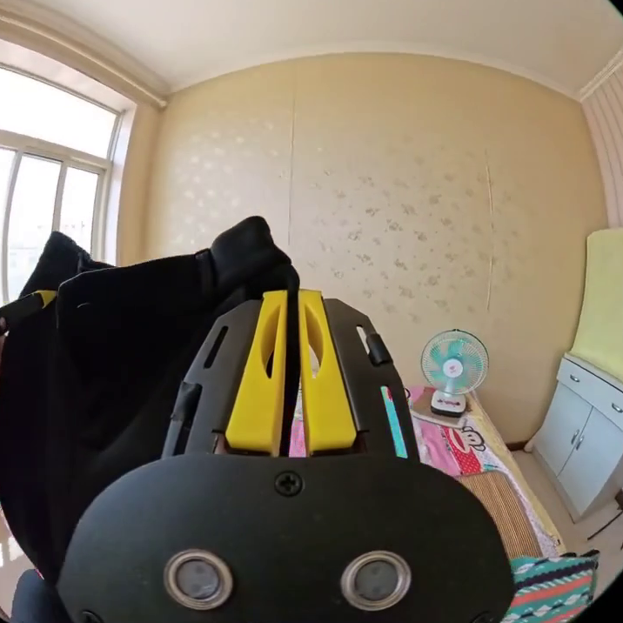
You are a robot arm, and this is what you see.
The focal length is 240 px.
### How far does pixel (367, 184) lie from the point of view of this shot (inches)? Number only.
55.5

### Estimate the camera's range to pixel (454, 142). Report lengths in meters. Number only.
1.214

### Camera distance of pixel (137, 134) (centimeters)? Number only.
146.3

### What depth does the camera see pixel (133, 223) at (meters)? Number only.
1.681

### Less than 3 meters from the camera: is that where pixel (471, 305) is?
Yes

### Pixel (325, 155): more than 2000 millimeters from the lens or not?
No

